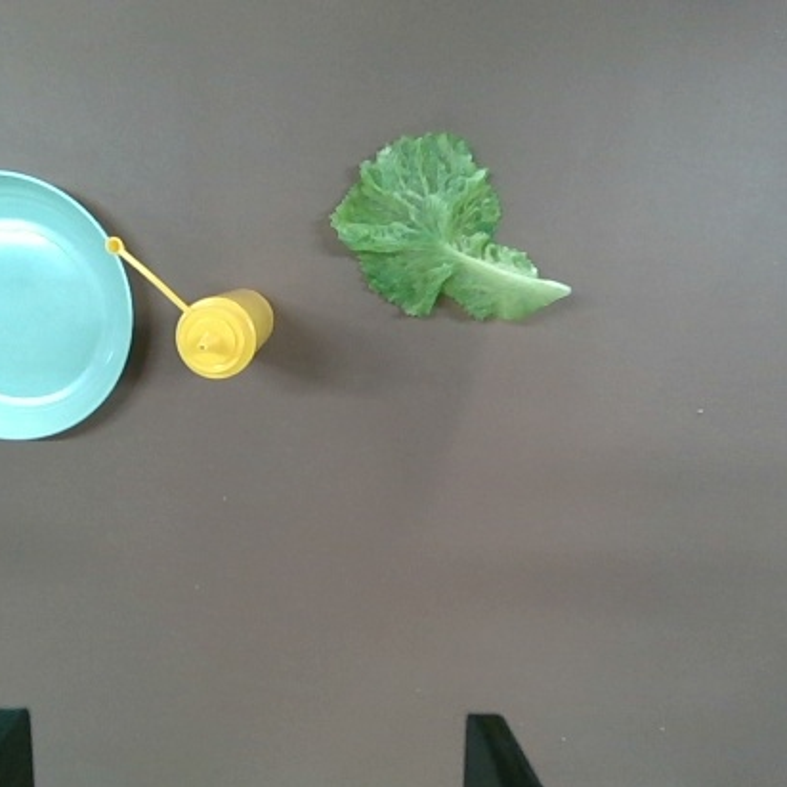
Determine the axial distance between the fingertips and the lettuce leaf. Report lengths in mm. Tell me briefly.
About 387 millimeters along the axis.
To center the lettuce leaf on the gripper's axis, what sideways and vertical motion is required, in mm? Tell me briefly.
Translate 98 millimeters to the right and 193 millimeters up.
